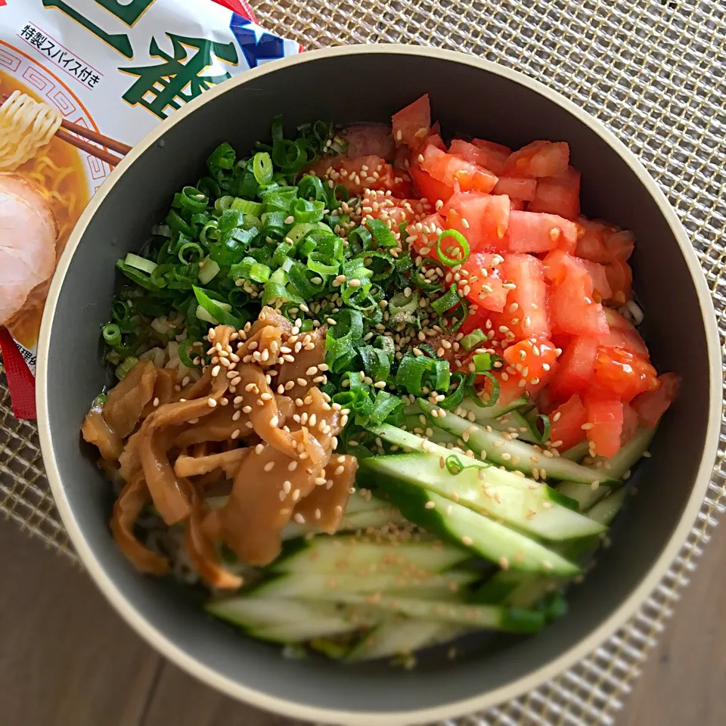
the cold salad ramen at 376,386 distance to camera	0.266 m.
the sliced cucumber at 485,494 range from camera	0.253 m.
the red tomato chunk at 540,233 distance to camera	0.277 m.
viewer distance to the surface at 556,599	0.247 m.
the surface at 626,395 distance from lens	0.267 m.
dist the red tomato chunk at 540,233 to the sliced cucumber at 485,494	0.080 m.
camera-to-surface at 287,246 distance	0.275 m.
